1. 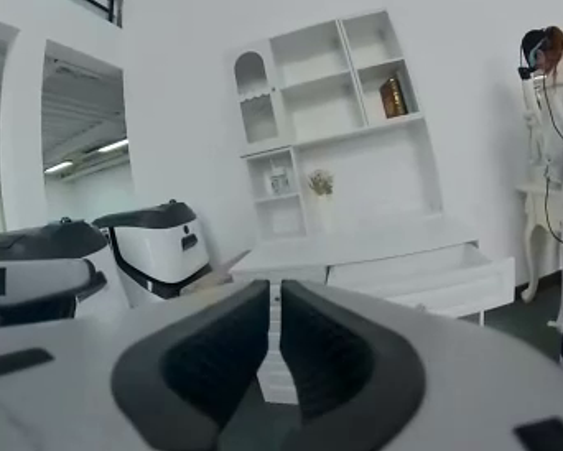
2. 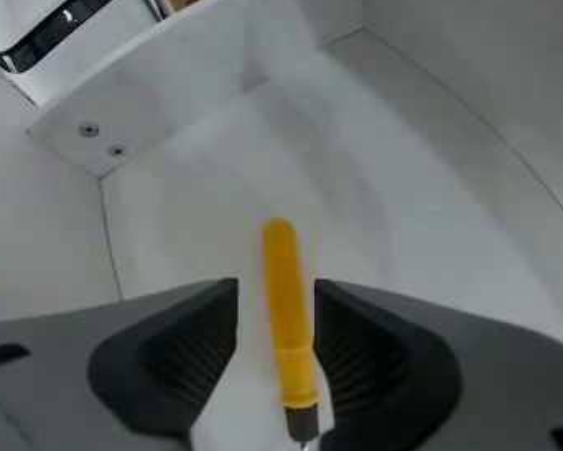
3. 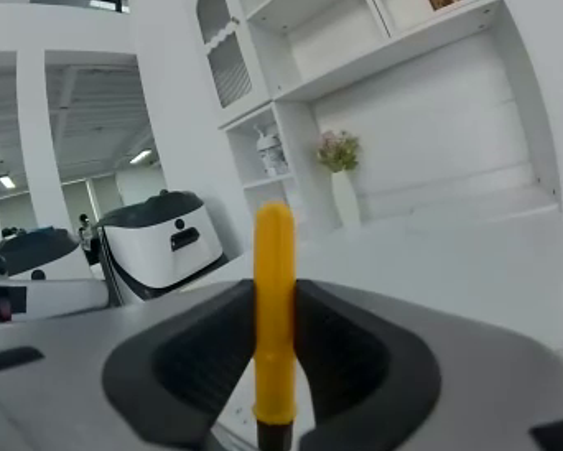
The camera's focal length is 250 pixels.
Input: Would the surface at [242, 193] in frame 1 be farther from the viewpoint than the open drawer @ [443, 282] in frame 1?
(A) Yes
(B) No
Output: (A) Yes
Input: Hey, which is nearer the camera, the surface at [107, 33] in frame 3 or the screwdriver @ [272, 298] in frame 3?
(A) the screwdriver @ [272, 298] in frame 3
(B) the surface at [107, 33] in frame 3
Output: (A) the screwdriver @ [272, 298] in frame 3
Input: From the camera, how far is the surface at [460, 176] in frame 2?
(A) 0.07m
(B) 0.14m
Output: (B) 0.14m
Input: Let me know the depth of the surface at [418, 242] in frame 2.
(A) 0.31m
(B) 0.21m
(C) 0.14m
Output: (C) 0.14m
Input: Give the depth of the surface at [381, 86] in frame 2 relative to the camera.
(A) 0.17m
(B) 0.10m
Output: (A) 0.17m
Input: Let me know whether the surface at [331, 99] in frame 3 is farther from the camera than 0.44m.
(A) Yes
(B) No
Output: (A) Yes
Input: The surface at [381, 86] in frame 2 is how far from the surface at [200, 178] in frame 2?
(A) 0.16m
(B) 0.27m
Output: (A) 0.16m
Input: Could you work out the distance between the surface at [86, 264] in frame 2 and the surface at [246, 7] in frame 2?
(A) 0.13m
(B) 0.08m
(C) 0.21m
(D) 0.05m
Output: (C) 0.21m
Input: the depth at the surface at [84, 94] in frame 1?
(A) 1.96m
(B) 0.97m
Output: (A) 1.96m
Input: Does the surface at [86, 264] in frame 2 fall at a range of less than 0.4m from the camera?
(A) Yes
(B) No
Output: (A) Yes
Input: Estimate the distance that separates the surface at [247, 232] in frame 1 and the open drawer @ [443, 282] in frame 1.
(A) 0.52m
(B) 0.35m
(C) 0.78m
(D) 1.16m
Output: (D) 1.16m
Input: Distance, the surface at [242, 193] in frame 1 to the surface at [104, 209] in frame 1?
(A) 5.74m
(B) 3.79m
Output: (B) 3.79m
